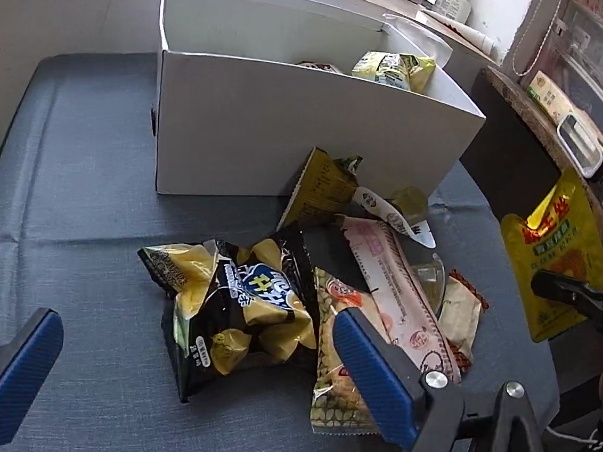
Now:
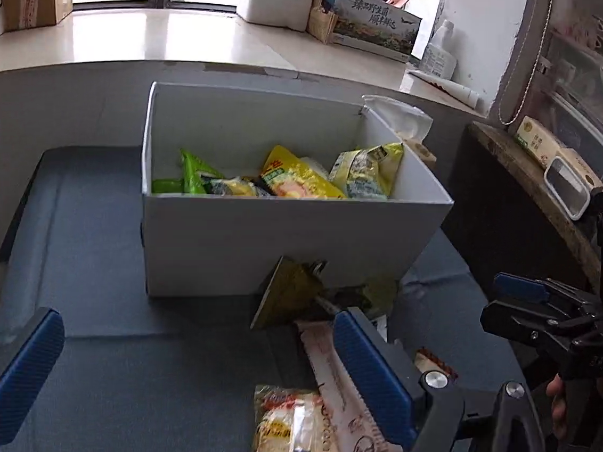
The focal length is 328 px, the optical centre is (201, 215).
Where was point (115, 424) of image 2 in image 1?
[118, 346]
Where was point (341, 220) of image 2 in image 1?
[380, 109]
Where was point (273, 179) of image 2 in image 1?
hidden
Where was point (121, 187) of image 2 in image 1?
[125, 89]
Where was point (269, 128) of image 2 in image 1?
[287, 33]
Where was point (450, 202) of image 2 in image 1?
[483, 116]
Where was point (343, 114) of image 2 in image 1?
[365, 29]
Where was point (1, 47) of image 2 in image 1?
out of view
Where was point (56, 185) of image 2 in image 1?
[53, 88]
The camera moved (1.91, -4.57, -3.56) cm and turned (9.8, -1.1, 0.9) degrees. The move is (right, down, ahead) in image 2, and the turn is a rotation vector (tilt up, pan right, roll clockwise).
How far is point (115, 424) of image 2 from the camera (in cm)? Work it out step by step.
Match in image 1: (118, 346)
Lens distortion: too large to triangulate
Estimated depth ~ 20.3 cm
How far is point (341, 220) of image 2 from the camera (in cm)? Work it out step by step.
Match in image 1: (380, 109)
Lens distortion: too large to triangulate
Estimated depth ~ 24.1 cm
